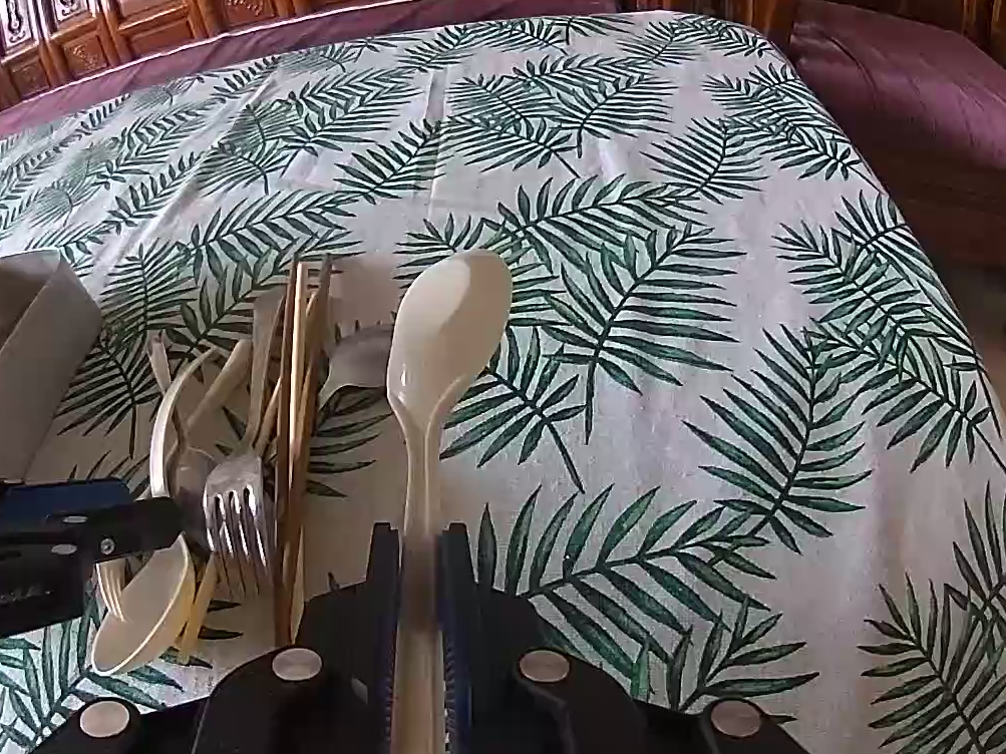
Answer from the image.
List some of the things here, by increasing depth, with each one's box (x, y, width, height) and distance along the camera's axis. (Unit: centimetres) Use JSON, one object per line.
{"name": "metal fork", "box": [204, 292, 79, 306], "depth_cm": 21.8}
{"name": "metal spoon", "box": [318, 327, 76, 86], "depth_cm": 27.5}

